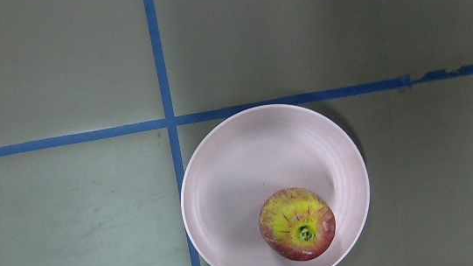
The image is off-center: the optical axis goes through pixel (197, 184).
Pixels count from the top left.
Could you estimate the x, y, z coordinates of the apple relative to the camera? I'd like them in inches, and the axes are x right, y down, z forward.
(3.7, 1.3, 15.1)
